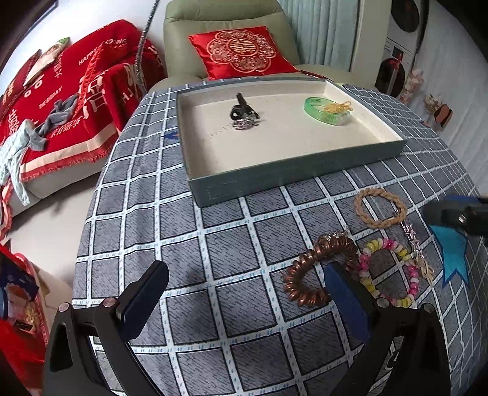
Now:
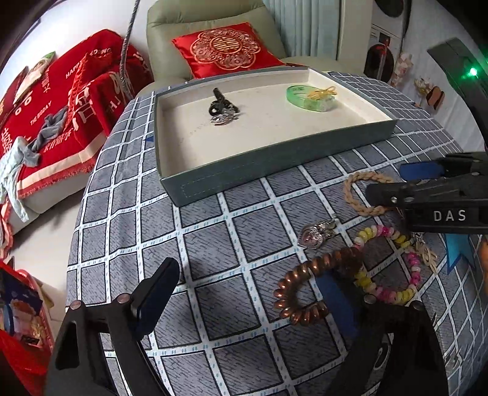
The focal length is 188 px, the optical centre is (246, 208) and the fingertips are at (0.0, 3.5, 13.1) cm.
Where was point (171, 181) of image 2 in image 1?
[198, 182]
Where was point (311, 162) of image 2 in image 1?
[327, 174]
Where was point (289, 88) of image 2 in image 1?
[307, 99]
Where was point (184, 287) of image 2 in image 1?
[204, 286]
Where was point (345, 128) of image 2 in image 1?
[360, 146]
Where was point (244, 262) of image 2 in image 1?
[264, 265]
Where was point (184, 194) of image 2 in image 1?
[209, 196]
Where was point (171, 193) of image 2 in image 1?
[196, 194]
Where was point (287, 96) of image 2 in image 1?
[305, 106]
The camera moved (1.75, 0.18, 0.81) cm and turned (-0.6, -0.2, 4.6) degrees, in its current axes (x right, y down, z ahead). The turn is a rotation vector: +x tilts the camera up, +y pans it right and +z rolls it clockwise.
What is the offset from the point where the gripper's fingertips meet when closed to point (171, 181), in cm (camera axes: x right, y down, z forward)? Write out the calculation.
In image 1: (198, 182)
Lens distortion: too large to triangulate
Estimated depth ≈ 12.5 cm
Right of the camera ≈ -5.3 cm
Down from the camera ≈ -1.9 cm
Offset = (right, down, depth) − fingertips = (-5.3, -1.9, 12.5) − (0.0, 3.5, 13.1) = (-5.3, -5.4, -0.6) cm
Would closing now pinch that exact spot? no
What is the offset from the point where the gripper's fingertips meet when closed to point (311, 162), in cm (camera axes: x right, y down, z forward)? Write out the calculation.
In image 1: (327, 174)
Lens distortion: too large to triangulate
Estimated depth ≈ 17.2 cm
Right of the camera ≈ 6.4 cm
Down from the camera ≈ -4.5 cm
Offset = (right, down, depth) − fingertips = (6.4, -4.5, 17.2) − (0.0, 3.5, 13.1) = (6.4, -8.0, 4.1) cm
Would closing now pinch that exact spot? no
